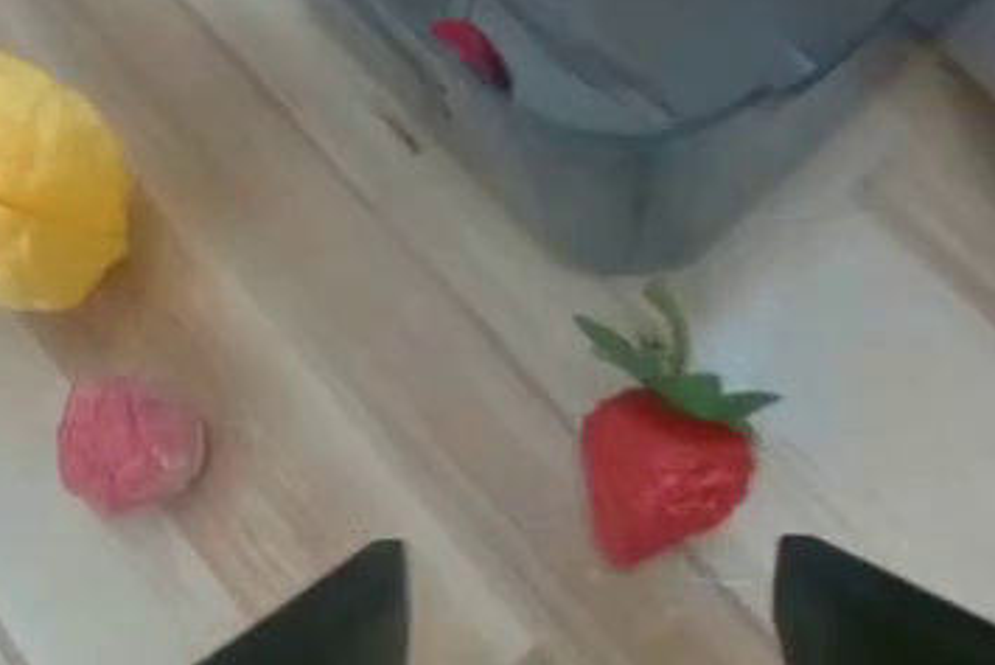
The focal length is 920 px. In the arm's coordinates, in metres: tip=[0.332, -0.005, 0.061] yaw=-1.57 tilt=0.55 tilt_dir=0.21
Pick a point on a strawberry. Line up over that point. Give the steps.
Strawberry: at (671, 455)
Spot straight below the gripper: (610, 573)
Offset right in the picture ≈ 0.012 m
Offset up in the picture ≈ 0.022 m
Picture right, in the arm's axes = (cos(yaw), sin(yaw)) = (cos(-1.57), sin(-1.57)) = (0.001, -1.000)
Picture up, in the arm's axes = (-sin(yaw), cos(yaw)) = (1.000, 0.001)
Move = offset right × picture right + offset up × picture up = 0.012 × (0.001, -1.000) + 0.022 × (1.000, 0.001) = (0.022, -0.012) m
New position = tip + move = (0.332, -0.005) + (0.022, -0.012) = (0.354, -0.017) m
Length of the move = √(0.022² + (-0.012)²) = 0.025 m
Lined up to begin with (within 0.02 m)? 0.025 ≥ 0.02, so no
